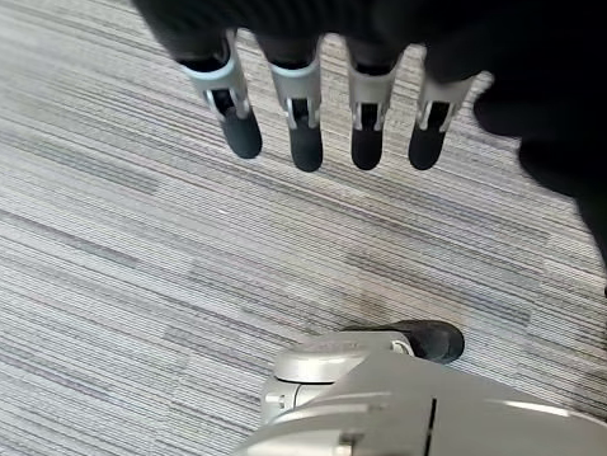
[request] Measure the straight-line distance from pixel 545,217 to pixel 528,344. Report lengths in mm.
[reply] 195 mm
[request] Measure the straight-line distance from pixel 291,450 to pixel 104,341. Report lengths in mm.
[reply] 627 mm
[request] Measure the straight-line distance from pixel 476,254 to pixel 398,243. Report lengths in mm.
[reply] 120 mm
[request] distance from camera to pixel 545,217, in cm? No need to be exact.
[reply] 58 cm
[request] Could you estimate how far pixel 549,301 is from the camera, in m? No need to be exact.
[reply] 0.54 m
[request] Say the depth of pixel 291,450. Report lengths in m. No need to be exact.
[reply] 0.08 m
